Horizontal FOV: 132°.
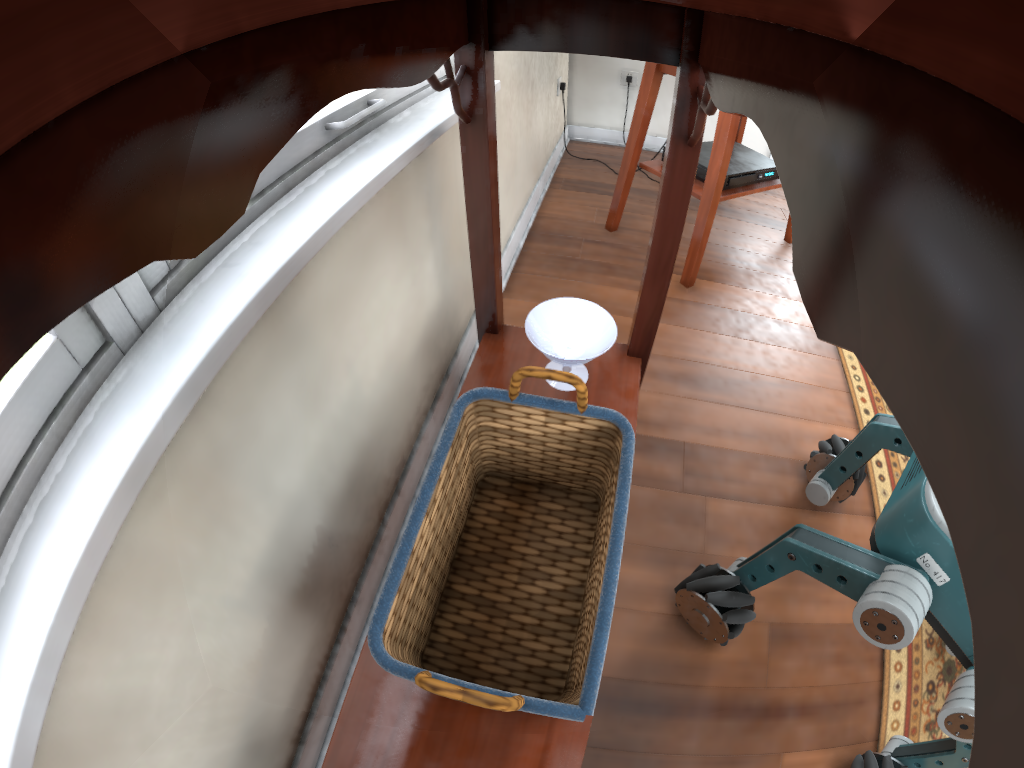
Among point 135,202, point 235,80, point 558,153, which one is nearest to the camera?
point 135,202

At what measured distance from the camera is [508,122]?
1047 millimetres

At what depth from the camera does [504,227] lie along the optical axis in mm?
1227

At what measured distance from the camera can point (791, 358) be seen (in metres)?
1.08

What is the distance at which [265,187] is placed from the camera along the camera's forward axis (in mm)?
432

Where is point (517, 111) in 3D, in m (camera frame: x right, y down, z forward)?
(0.016, -0.777, 1.109)

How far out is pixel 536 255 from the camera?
138.1 centimetres

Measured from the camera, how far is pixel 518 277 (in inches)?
51.32

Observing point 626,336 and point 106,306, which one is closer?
point 106,306

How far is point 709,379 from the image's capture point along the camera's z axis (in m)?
1.03

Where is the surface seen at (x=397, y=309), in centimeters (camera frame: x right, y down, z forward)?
(-17.6, -11.5, 66.4)

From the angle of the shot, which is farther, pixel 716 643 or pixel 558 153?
pixel 558 153

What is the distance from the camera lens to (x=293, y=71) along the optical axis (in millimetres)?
215

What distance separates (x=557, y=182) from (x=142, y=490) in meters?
1.84

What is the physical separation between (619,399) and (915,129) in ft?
2.28

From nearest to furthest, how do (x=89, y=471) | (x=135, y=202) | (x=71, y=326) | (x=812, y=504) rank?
1. (x=135, y=202)
2. (x=89, y=471)
3. (x=71, y=326)
4. (x=812, y=504)

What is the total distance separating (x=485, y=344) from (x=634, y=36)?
0.59 m

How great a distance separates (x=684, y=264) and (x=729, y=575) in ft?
3.45

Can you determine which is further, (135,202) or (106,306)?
(106,306)

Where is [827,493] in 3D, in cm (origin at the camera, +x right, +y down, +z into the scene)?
(62.6, 21.7, 71.3)

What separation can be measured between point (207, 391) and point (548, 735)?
1.730 ft

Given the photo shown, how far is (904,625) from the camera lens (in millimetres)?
294

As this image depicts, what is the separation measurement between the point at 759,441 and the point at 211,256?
3.477 feet
